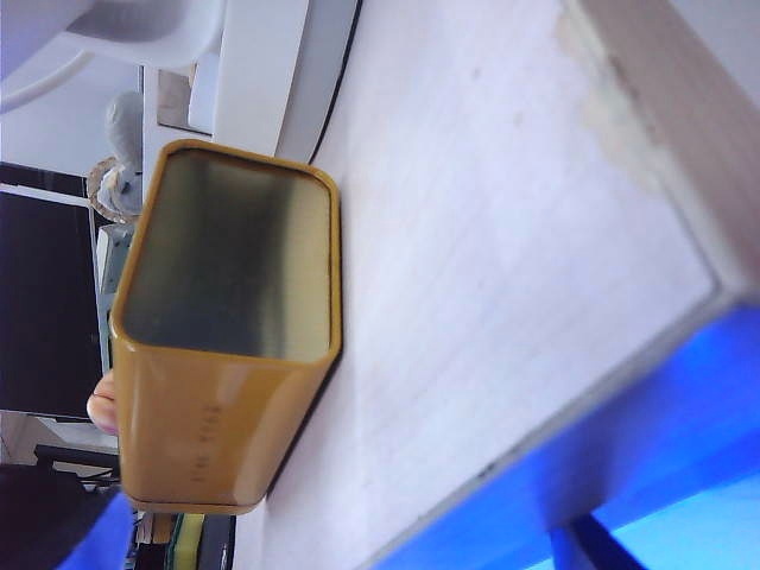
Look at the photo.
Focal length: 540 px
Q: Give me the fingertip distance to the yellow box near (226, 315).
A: From the end effector fingertips to the yellow box it is 69 mm.
